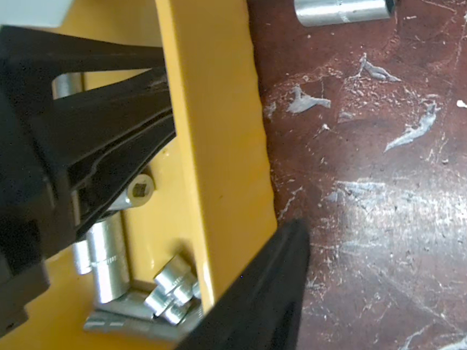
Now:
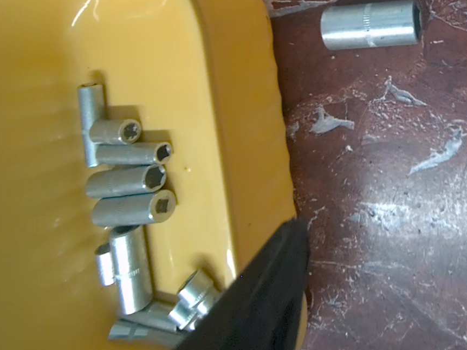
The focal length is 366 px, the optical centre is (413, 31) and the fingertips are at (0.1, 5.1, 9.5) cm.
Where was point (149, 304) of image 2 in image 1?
[126, 292]
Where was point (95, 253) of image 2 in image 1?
[72, 242]
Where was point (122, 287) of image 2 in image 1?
[99, 275]
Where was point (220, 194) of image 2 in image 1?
[191, 176]
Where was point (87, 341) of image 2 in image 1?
[63, 334]
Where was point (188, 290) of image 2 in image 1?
[164, 275]
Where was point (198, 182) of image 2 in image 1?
[174, 166]
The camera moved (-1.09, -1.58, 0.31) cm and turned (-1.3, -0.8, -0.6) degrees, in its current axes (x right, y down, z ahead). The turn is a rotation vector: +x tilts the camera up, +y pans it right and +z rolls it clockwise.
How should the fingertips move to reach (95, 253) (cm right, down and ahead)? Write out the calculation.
In image 1: (72, 242)
Lens distortion: small
Without the rotation = (72, 242) rotated by (1.3, 0.8, 0.6) degrees = (83, 225)
Shift in y = 225 - 253 = -28 px
Pixels from centre = 225 - 31 = 194 px
Depth = (focal length · move down - pixels from centre · move ahead) / shift = (366 · (-1.58) - 194 · 0.31) / (-28) = (-578.28 - 60.14) / (-28) = -638.42 / (-28) = 22.8 cm
Right of the camera ≈ -19.9 cm
Down from the camera ≈ 13.0 cm
From the fingertips = (right, down, depth) - fingertips = (-19.9, 13.0, 22.8) - (0.1, 5.1, 9.5) = (-20.0, 7.9, 13.3) cm
Between the fingers? no
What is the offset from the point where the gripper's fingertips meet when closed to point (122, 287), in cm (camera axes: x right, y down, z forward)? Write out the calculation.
In image 1: (99, 275)
Lens distortion: small
Without the rotation = (99, 275) rotated by (1.3, 0.8, 0.6) degrees = (110, 257)
Shift in y = 257 - 287 = -30 px
Pixels from centre = 257 - 31 = 226 px
Depth = (focal length · move down - pixels from centre · move ahead) / shift = (366 · (-1.58) - 226 · 0.31) / (-30) = (-578.28 - 70.06) / (-30) = -648.34 / (-30) = 21.6 cm
Right of the camera ≈ -17.2 cm
Down from the camera ≈ 14.2 cm
From the fingertips = (right, down, depth) - fingertips = (-17.2, 14.2, 21.6) - (0.1, 5.1, 9.5) = (-17.3, 9.1, 12.1) cm
Between the fingers? no
